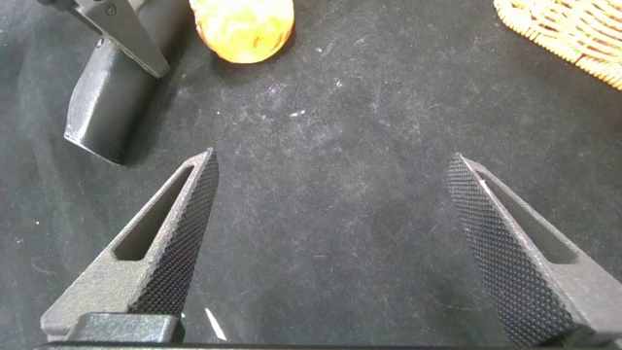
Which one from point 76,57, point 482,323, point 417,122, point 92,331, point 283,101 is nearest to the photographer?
point 92,331

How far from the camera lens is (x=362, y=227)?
190 millimetres

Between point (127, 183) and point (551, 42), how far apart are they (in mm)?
308

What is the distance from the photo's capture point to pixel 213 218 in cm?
21.6

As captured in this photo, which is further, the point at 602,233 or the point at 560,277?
the point at 602,233

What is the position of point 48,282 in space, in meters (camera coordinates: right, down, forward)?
(-0.195, 0.078, 0.234)

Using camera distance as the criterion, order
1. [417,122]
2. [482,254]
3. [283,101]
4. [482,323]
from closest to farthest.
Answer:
[482,254] < [482,323] < [417,122] < [283,101]

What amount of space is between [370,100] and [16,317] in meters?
0.302

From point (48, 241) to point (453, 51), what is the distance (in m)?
0.334

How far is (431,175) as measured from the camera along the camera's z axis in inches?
7.47

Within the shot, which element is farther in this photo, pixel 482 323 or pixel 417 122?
pixel 417 122

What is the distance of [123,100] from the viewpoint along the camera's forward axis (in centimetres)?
24.1

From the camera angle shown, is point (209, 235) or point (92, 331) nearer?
point (92, 331)

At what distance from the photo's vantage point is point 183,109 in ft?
0.835

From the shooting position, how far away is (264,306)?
0.189m

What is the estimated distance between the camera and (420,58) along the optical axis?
216 mm

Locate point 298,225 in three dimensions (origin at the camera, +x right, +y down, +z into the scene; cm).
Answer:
(-0.6, 2.9, 20.0)

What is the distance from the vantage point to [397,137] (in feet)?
0.665

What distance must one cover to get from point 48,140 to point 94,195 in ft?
0.286

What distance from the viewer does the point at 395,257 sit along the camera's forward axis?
181 mm

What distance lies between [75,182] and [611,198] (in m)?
0.364

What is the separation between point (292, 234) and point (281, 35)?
149mm

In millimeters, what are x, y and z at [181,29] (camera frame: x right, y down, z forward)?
(-110, -128, 271)
